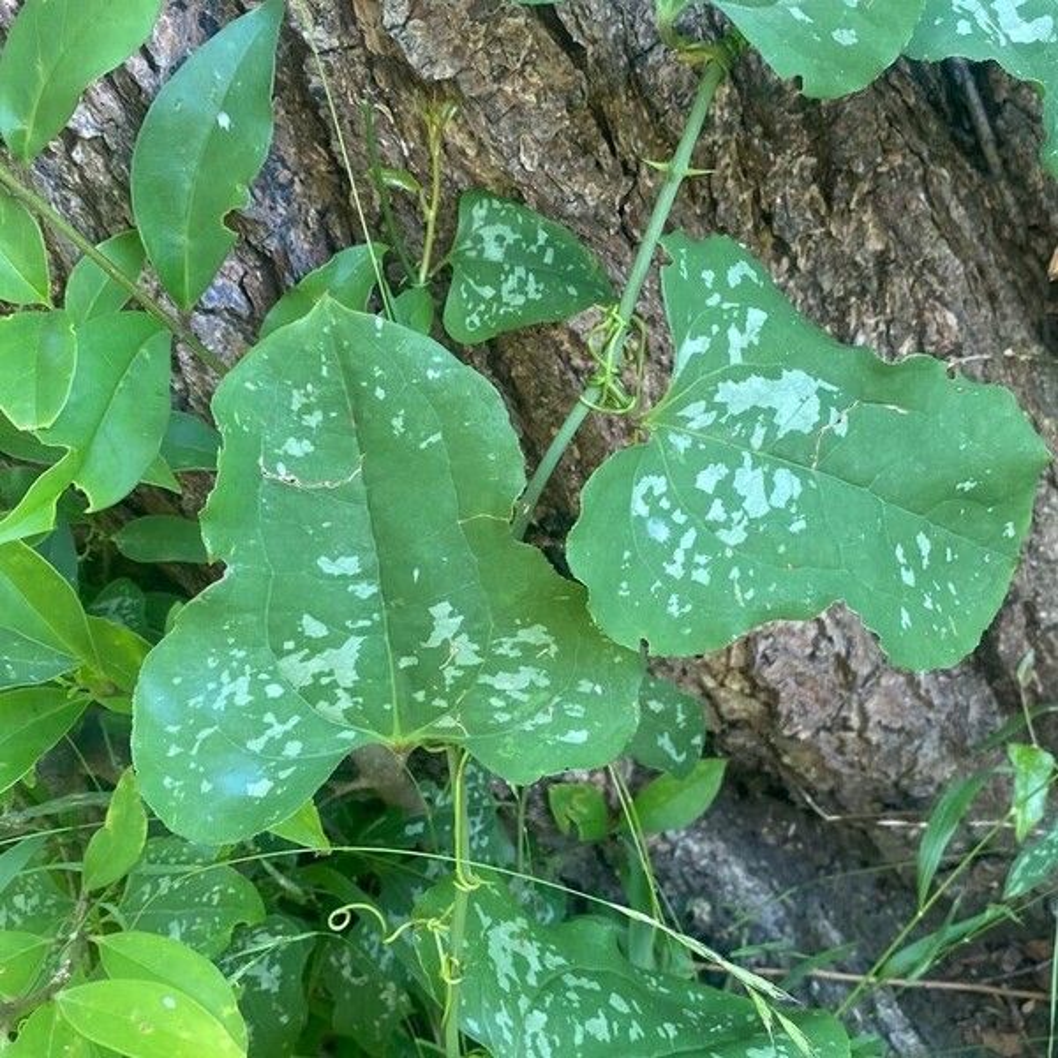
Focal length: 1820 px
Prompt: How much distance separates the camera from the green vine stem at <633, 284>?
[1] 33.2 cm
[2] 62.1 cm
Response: 1

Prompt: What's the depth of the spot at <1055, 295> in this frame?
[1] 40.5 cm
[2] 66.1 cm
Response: 1

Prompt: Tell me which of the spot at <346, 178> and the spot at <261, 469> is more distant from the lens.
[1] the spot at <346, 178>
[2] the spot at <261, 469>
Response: 1

